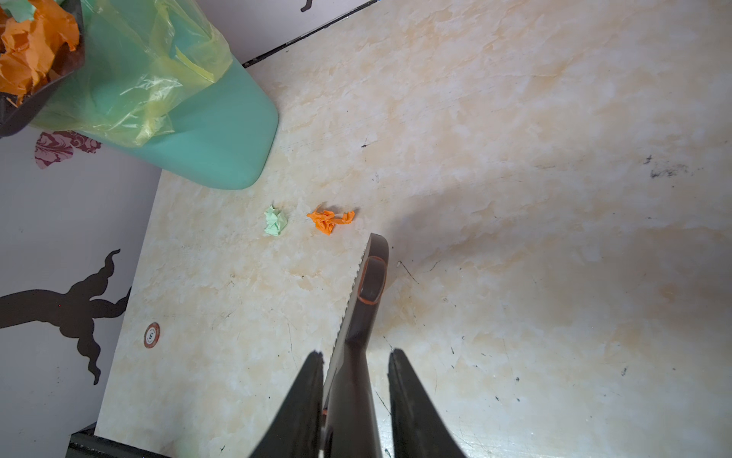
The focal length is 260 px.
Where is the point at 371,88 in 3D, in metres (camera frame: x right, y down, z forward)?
(0.026, -0.201, 0.429)

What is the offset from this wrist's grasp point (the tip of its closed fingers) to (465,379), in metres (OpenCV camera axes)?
(0.112, 0.103, 0.166)

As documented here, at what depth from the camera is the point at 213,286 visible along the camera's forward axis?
1.458ft

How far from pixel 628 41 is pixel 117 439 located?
89.5 centimetres

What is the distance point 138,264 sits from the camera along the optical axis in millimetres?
555

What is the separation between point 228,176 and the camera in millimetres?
434

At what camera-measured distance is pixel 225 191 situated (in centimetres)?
50.7

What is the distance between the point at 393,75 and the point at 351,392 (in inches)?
17.19

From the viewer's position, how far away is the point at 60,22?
0.721 ft

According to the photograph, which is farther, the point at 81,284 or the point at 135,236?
the point at 135,236

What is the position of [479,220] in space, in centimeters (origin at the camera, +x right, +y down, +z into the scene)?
(14.5, 0.3, 29.8)

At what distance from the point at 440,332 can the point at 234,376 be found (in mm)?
301

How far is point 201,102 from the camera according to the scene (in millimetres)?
345

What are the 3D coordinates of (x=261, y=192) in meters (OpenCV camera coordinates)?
(-0.169, -0.043, 0.463)

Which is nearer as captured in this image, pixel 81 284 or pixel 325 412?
pixel 325 412

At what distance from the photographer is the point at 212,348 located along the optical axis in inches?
15.95

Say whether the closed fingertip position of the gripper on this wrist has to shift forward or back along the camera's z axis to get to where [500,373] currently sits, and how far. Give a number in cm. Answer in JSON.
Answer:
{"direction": "forward", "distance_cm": 15.6}

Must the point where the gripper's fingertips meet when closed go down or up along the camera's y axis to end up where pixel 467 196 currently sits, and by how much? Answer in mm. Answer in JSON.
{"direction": "up", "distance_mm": 75}

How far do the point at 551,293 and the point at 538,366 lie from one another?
0.213ft

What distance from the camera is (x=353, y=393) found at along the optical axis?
76mm

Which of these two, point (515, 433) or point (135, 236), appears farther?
point (135, 236)

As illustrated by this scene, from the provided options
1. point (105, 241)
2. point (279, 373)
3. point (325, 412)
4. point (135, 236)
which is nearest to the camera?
point (325, 412)

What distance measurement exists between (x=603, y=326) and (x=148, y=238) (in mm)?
762

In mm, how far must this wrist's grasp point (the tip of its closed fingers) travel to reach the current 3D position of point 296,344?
288

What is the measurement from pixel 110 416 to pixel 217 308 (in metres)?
0.278

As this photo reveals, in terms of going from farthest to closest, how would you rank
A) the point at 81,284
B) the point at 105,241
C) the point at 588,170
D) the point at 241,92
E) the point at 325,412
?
1. the point at 105,241
2. the point at 81,284
3. the point at 241,92
4. the point at 588,170
5. the point at 325,412

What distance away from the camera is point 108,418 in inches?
17.89
